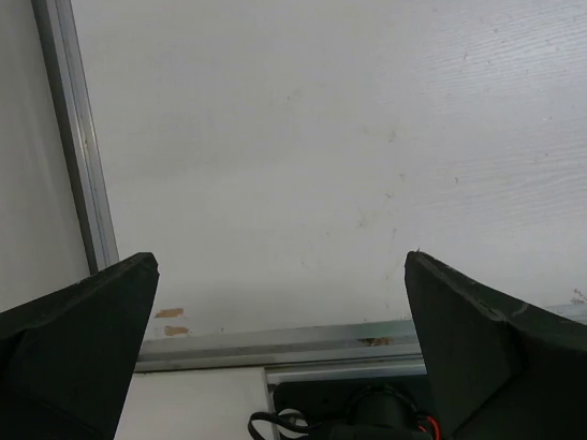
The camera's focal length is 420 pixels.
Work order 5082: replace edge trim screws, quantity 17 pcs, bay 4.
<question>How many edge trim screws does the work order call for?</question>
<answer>The work order calls for 17 pcs of edge trim screws.</answer>
<question>Please identify which of the spot at column 502, row 261 and the metal rail at pixel column 269, row 345 is nearest the camera.</question>
<answer>the spot at column 502, row 261</answer>
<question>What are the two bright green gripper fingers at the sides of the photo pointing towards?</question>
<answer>The gripper fingers are black, not bright green, and they point in towards the pale panel.</answer>
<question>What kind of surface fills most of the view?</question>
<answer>It is a flat, whitish panel with some scuffs and small marks on it.</answer>
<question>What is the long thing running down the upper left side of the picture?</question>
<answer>A grey metal strip</answer>
<question>how far is it the metal rail at pixel column 269, row 345 to the spot at column 548, row 167</question>
<answer>28.5 cm</answer>
<question>How much depth separates the spot at column 104, row 387 from the spot at column 548, row 167?</question>
<answer>21.9 cm</answer>
